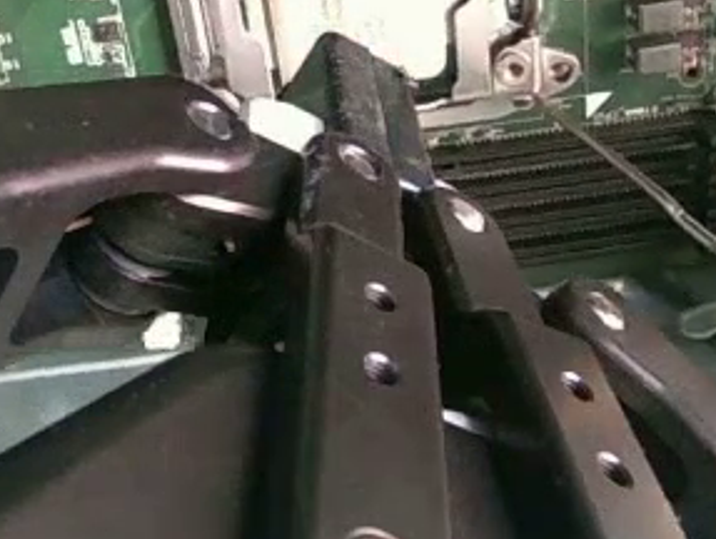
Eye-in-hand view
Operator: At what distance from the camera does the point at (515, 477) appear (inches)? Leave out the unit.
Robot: 3.6
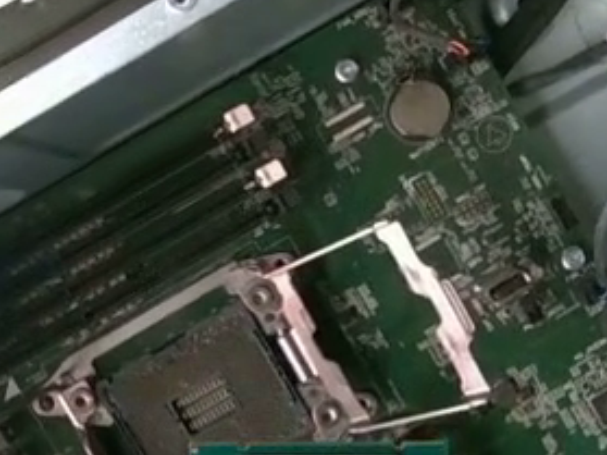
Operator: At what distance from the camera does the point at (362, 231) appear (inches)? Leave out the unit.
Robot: 11.8
